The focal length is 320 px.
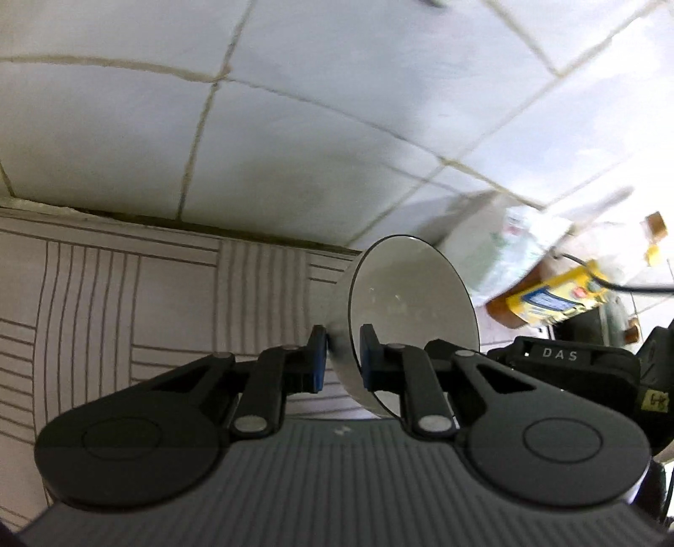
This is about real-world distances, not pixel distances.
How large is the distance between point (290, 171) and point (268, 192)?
2.5cm

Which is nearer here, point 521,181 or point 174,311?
point 174,311

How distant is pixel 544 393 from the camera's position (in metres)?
0.063

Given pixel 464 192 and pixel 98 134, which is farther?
pixel 464 192

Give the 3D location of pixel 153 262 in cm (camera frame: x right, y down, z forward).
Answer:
(-12.6, 0.1, 18.8)

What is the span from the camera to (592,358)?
12.6 centimetres

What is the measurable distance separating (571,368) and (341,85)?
0.191 meters

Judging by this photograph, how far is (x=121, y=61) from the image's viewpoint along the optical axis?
95 millimetres

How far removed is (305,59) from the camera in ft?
0.395

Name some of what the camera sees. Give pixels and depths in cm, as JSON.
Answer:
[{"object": "white bowl", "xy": [415, 303], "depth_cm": 20.3}, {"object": "tiled wall", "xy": [295, 139], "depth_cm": 16.8}]

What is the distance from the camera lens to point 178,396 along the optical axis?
6.5cm

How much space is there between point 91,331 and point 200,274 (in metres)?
0.088

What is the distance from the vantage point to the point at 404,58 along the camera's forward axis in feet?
0.405

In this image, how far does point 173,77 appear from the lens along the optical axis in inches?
4.47

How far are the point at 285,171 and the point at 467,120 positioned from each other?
0.385 feet

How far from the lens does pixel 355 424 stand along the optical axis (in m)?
0.061

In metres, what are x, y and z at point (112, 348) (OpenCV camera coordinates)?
(-0.140, 0.054, 0.151)

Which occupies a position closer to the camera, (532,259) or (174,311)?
(174,311)
